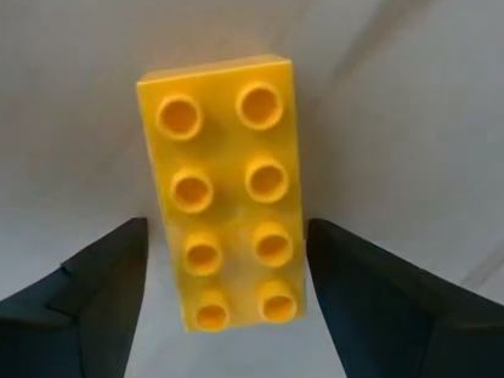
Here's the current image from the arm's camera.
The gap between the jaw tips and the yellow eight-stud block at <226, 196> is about 2.4cm.
